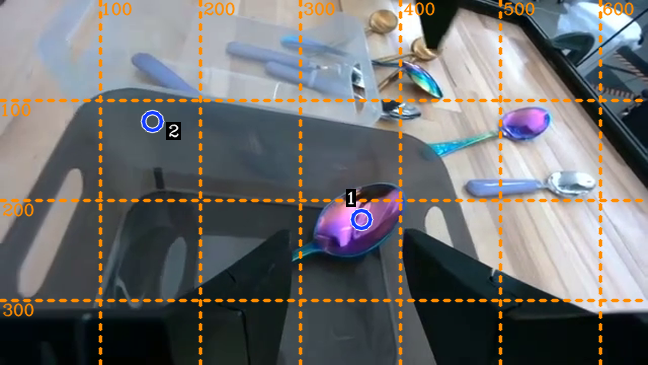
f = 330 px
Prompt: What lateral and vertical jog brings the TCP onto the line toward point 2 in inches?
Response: left 4.0 in and up 1.0 in

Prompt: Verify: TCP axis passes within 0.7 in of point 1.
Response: nope

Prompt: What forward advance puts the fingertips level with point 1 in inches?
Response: 3.4 in

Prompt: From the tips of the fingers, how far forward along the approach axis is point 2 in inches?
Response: 3.2 in

